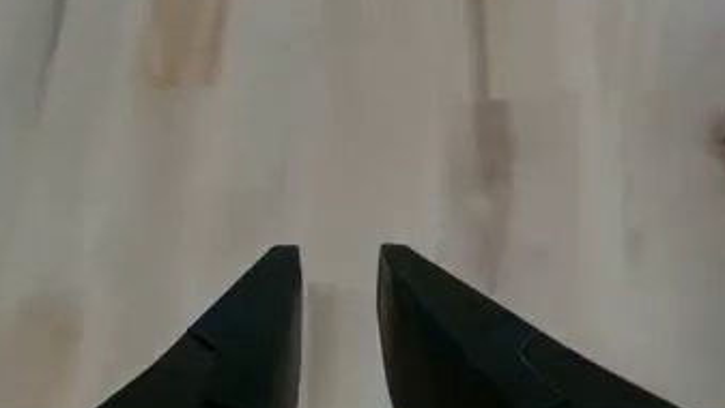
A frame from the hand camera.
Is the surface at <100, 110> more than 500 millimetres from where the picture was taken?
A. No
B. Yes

A

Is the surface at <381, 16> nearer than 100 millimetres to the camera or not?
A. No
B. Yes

A

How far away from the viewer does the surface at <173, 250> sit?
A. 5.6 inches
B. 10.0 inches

B

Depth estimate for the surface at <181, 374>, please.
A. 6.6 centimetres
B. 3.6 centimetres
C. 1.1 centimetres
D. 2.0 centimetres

A

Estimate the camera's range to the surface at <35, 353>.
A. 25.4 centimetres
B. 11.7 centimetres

A

